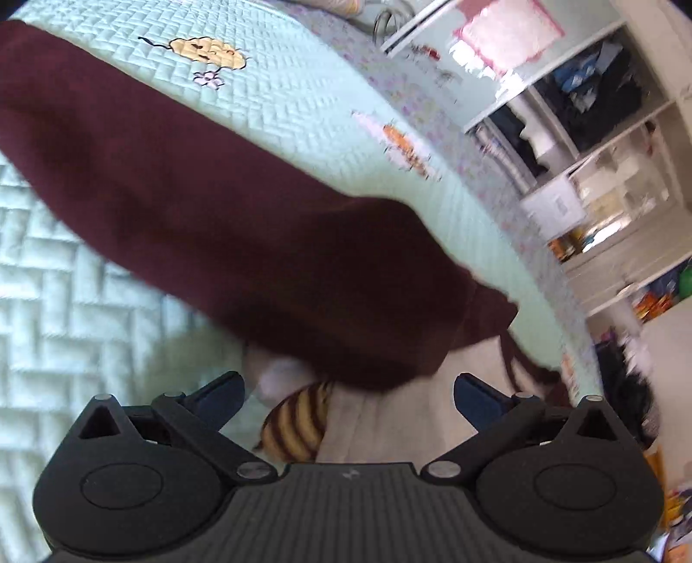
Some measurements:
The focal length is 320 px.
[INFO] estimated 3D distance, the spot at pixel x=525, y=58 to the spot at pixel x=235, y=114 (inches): 84.6
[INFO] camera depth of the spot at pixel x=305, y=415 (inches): 5.9
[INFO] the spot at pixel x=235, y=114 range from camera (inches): 8.5
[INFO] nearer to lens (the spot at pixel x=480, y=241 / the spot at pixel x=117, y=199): spot at pixel x=117, y=199
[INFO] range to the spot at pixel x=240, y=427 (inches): 5.0
